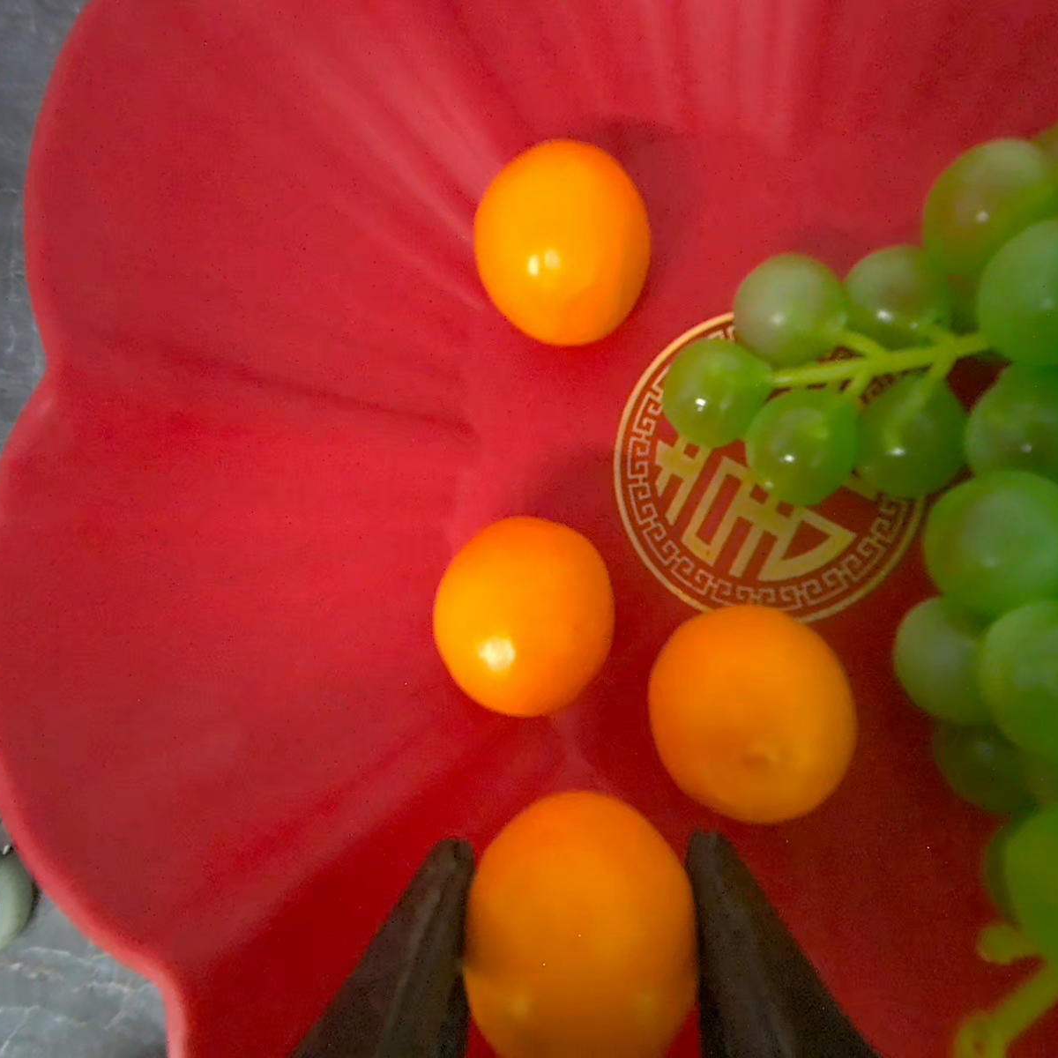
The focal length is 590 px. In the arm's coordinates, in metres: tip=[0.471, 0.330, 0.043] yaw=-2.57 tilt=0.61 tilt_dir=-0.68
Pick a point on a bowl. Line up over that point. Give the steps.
Bowl: at (227, 275)
Spot straight below the gripper: (570, 865)
Offset right in the image ≈ -0.062 m
Offset up in the image ≈ 0.094 m
Image right, in the arm's axes = (cos(yaw), sin(yaw)) = (cos(-2.57), sin(-2.57)) = (-0.841, -0.541)
Image up, in the arm's axes = (-sin(yaw), cos(yaw)) = (0.541, -0.841)
Move = offset right · image right + offset up · image up = -0.062 · (-0.841, -0.541) + 0.094 · (0.541, -0.841) = (0.103, -0.046) m
New position = tip + move = (0.471, 0.330) + (0.103, -0.046) = (0.574, 0.284) m
Distance to move = √(0.103² + (-0.046)²) = 0.113 m
Lined up to begin with (within 0.02 m)? 0.113 ≥ 0.02, so no
